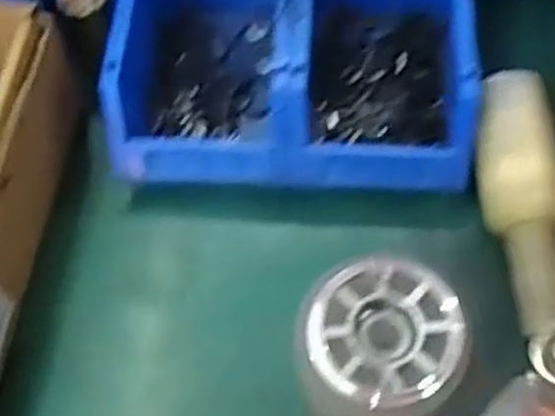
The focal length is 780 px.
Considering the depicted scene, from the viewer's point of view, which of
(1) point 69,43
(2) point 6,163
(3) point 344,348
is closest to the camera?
(3) point 344,348

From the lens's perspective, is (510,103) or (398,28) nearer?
(510,103)

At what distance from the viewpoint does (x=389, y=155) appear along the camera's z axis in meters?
0.455

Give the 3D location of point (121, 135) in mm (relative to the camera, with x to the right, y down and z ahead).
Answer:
(-91, -43, 468)

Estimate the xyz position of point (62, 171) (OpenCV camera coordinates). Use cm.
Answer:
(-13.5, -2.3, 50.2)

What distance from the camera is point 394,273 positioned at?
1.259ft

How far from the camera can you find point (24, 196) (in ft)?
1.477

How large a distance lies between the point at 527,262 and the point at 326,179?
0.413 ft

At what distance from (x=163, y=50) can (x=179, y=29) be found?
1.8 centimetres

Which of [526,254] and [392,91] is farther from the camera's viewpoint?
[392,91]

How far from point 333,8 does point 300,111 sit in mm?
136

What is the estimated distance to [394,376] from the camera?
364 millimetres

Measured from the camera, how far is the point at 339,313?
1.265 feet

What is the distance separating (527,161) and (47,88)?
0.932 feet

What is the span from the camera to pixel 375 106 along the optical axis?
1.707 ft

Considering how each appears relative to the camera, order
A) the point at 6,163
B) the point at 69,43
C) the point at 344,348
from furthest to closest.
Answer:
the point at 69,43
the point at 6,163
the point at 344,348

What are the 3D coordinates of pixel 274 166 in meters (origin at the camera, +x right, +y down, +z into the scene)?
(-0.001, -0.025, 0.468)

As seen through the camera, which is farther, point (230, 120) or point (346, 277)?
point (230, 120)

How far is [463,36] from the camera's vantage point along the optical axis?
0.454 metres

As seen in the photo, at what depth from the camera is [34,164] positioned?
0.461 metres

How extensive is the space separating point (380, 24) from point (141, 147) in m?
0.190

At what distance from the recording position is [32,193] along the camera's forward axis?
0.461 meters

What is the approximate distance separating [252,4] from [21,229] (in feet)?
0.718
